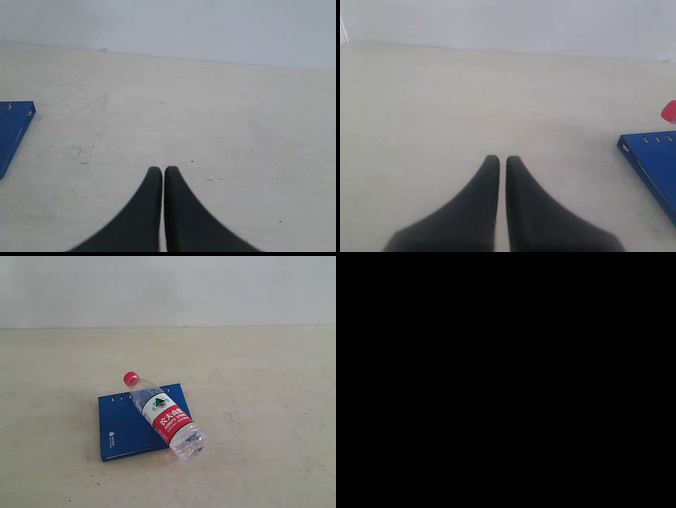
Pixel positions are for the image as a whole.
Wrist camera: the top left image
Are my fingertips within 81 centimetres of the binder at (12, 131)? Yes.
